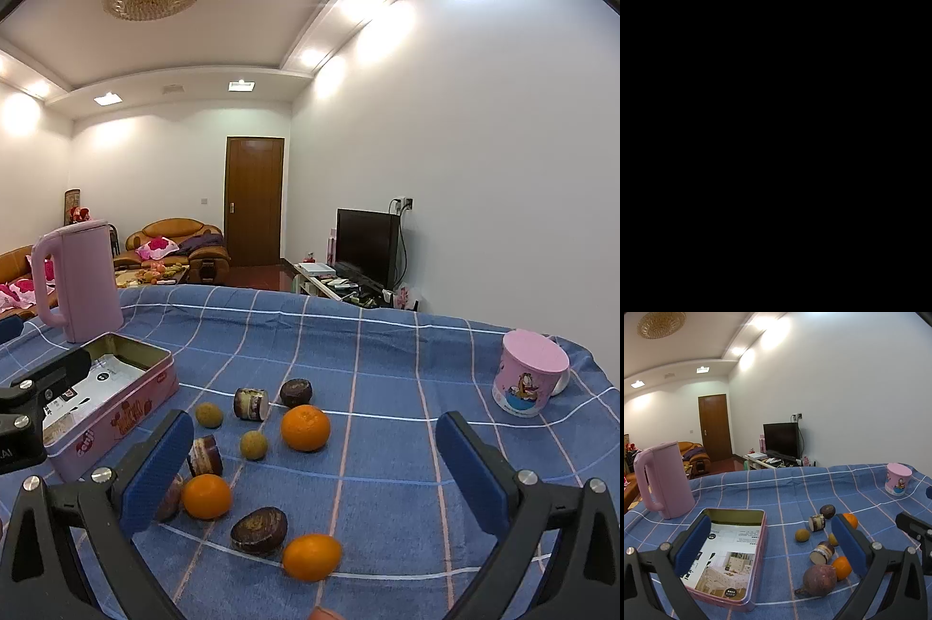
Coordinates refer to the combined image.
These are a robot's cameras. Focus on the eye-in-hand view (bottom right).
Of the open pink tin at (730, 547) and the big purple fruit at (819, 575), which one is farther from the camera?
The open pink tin.

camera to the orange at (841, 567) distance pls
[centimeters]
16 cm.

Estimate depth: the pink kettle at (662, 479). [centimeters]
30 cm.

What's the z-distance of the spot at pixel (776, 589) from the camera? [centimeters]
15 cm.

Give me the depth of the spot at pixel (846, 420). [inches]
47 in.

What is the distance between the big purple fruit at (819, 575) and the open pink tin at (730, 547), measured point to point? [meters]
0.18 m.

